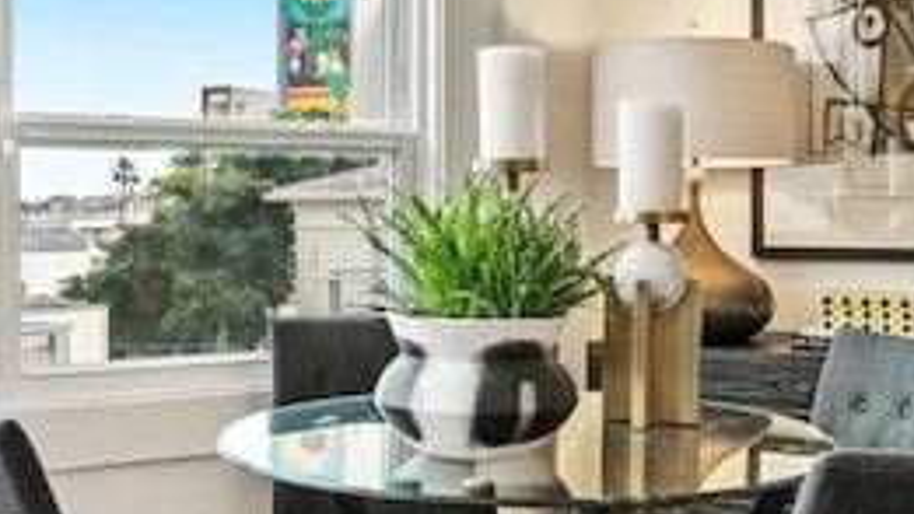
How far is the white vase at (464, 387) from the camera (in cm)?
200.8
